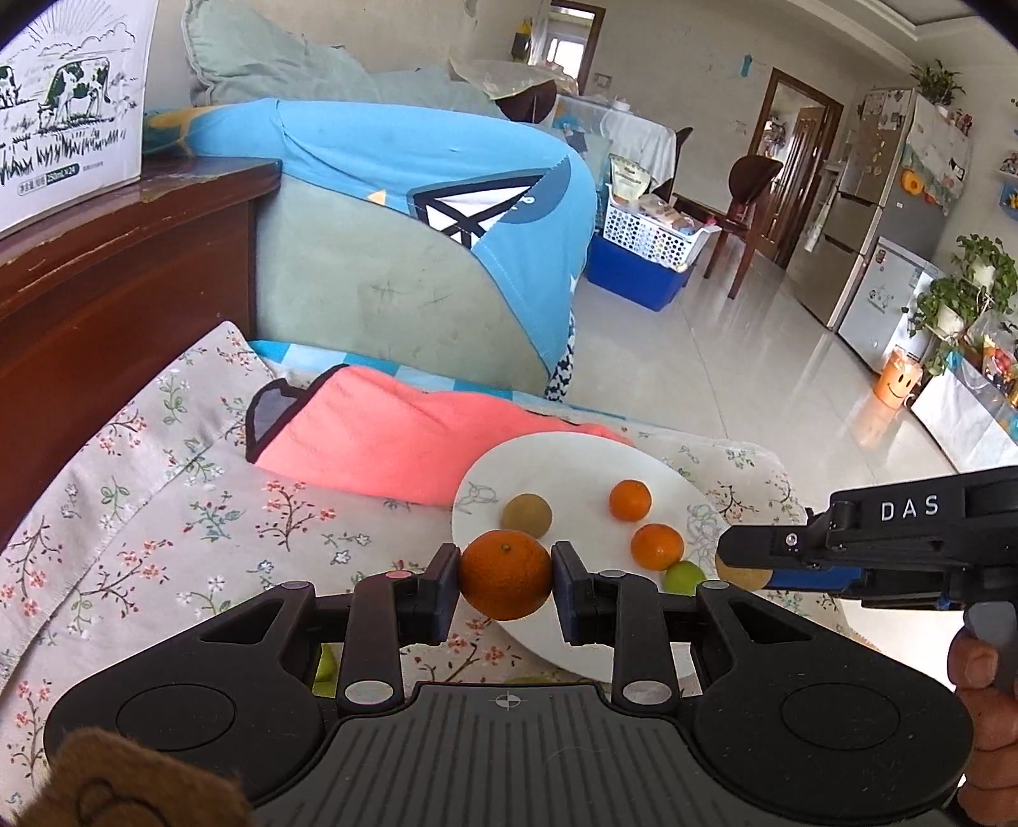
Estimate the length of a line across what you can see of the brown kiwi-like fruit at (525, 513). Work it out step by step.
Real size: about 3.1 cm
Opposite edges: (504, 507), (551, 521)
Size in pixels = sqrt((551 - 504)^2 + (521 - 507)^2) = 49 px
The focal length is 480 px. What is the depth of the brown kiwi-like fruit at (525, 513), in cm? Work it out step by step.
Distance from the camera = focal length * real size / size in pixels = 480 * 3.1 / 49 = 30.4 cm
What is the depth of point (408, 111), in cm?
33.7
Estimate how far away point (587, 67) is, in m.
3.453
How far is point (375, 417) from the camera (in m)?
0.326
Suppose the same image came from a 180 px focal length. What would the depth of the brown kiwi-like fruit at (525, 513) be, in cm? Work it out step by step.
Distance from the camera = focal length * real size / size in pixels = 180 * 3.1 / 49 = 11.4 cm
